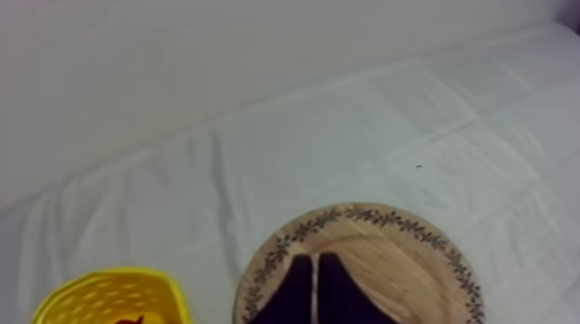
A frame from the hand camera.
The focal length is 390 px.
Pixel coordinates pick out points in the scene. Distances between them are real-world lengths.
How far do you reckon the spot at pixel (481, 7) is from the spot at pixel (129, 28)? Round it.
80cm

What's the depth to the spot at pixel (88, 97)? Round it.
53cm

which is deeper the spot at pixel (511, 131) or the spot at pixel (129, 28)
the spot at pixel (511, 131)

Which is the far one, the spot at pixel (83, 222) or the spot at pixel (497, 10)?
the spot at pixel (497, 10)

